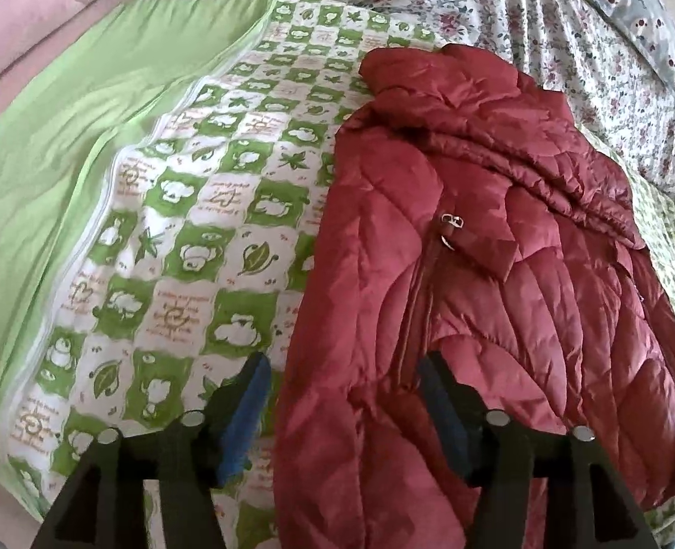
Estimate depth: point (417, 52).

Roughly 27.9 cm

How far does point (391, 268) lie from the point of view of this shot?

Roughly 17.7 cm

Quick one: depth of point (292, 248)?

Roughly 20.2 cm

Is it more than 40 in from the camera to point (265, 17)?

No

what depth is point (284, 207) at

Roughly 21.6 cm

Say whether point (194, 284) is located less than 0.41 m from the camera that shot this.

Yes

